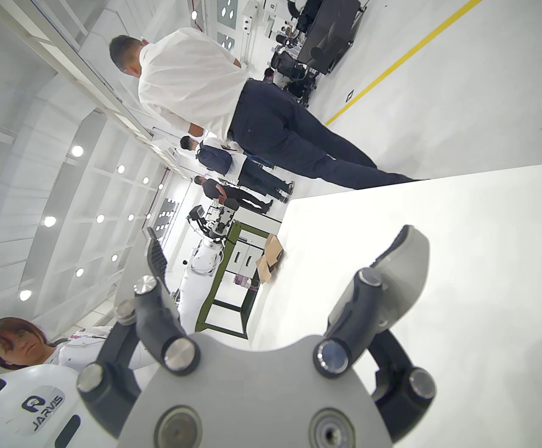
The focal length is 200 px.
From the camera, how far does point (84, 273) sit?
5.05 meters

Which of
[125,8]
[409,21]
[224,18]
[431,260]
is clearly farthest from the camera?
[224,18]

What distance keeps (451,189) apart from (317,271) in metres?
0.32

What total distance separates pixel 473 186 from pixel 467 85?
47.85 inches

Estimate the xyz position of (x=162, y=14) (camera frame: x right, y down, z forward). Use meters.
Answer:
(-2.449, -4.678, 4.315)

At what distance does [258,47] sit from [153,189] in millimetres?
5321

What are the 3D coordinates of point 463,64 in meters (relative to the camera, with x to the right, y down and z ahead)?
(1.095, -0.831, 0.982)

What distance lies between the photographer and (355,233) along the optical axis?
1.367ft

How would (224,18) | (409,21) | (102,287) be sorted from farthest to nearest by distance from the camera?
(102,287)
(224,18)
(409,21)

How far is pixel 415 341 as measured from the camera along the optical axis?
232mm

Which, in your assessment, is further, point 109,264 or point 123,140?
point 109,264

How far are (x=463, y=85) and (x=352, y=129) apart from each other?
105.9 cm

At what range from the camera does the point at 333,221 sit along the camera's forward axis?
508 mm

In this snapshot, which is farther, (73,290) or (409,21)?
(73,290)

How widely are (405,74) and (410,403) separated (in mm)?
2092

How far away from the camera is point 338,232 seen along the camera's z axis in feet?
1.56

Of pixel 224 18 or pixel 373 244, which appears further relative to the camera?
pixel 224 18

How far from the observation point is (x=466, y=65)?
3.147ft

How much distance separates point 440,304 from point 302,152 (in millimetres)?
891

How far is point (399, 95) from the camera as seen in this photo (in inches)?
57.15

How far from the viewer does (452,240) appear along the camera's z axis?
0.23 metres

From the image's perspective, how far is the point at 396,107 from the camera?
1.43 meters

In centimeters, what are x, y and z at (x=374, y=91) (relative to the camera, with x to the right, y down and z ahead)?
(102.4, -115.5, 182.4)
